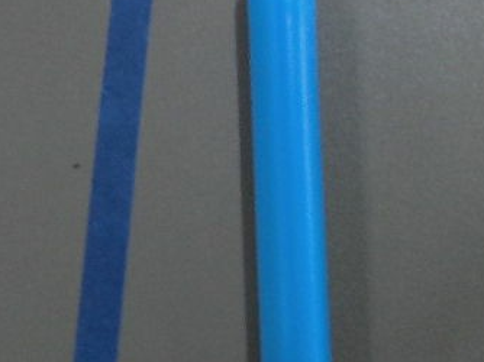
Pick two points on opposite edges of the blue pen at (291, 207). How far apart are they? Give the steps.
Real span ≈ 1.5 cm
Endpoints: (255, 209), (322, 207)
Span in the image = √((322 − 255)² + (209 − 207)²) = 67 px
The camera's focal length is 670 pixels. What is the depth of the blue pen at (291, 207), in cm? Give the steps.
Depth = focal length × real span / span in the image = 670 × 1.5 / 67 = 15.0 cm
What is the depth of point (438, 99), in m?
0.161
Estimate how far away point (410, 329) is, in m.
0.154
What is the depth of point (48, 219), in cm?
15.8
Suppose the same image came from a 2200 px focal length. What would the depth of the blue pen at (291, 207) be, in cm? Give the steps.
Depth = focal length × real span / span in the image = 2200 × 1.5 / 67 = 49.3 cm
